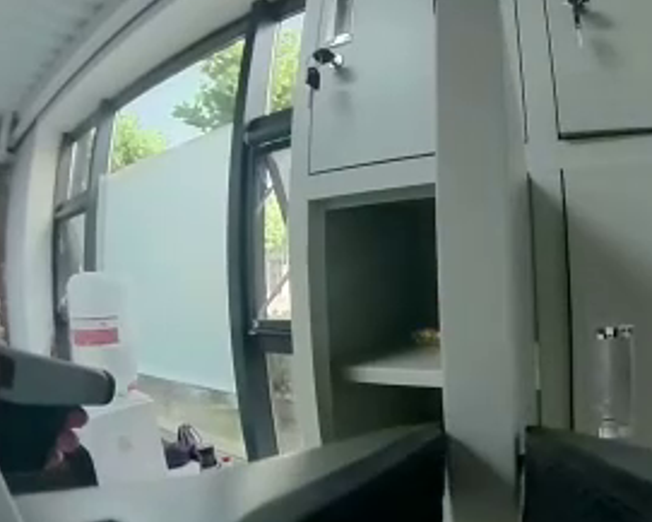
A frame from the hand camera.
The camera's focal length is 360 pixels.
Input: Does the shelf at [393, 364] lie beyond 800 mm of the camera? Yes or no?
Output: no
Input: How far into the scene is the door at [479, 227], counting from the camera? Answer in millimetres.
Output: Its depth is about 92 mm.
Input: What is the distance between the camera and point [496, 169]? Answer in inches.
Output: Looks like 3.5 in.
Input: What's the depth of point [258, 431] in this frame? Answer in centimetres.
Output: Approximately 155.4 cm.
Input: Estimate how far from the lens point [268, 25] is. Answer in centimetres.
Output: Somewhere near 167.4 cm.
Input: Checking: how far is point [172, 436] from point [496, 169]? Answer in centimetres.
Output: 245.1 cm or so.
